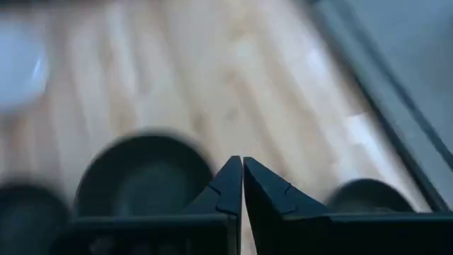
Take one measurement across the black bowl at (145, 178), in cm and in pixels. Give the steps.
Actual span ≈ 14.4 cm
Edge pixels: (84, 175), (212, 174)
Span in pixels = √((212 - 84)² + (175 - 174)²) = 128 px
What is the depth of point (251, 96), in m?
0.468
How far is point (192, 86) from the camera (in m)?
0.462
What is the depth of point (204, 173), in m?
0.299
